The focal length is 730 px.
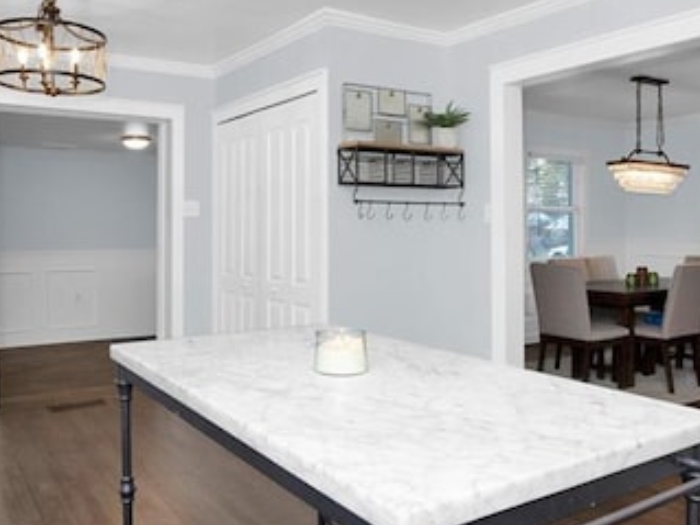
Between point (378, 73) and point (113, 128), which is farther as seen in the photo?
point (113, 128)

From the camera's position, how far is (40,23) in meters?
2.81

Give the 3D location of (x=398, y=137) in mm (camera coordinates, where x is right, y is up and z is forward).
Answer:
(271, 727, 4173)

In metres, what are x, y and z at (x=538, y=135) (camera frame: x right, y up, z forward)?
(1.93, 1.32, 7.54)

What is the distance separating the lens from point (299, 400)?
1553mm

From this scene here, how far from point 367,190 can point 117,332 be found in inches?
190

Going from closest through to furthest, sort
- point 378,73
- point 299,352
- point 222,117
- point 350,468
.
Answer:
1. point 350,468
2. point 299,352
3. point 378,73
4. point 222,117

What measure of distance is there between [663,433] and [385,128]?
3.03m

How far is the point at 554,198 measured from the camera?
25.7 ft

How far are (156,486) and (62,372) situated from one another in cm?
302

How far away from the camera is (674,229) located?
7810mm

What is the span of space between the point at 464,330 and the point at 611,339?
1.62 m

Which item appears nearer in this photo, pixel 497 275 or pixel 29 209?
pixel 497 275

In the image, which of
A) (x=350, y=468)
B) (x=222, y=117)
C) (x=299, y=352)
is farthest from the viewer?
(x=222, y=117)

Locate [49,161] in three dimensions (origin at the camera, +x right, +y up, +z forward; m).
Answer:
(-3.21, 1.08, 7.49)

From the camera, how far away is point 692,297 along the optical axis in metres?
5.47

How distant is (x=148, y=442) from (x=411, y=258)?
181 centimetres

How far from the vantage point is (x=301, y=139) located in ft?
13.7

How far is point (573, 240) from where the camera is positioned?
313 inches

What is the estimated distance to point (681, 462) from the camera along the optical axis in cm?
136

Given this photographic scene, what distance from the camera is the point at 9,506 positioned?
3086 millimetres

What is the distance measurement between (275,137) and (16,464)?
2304 mm
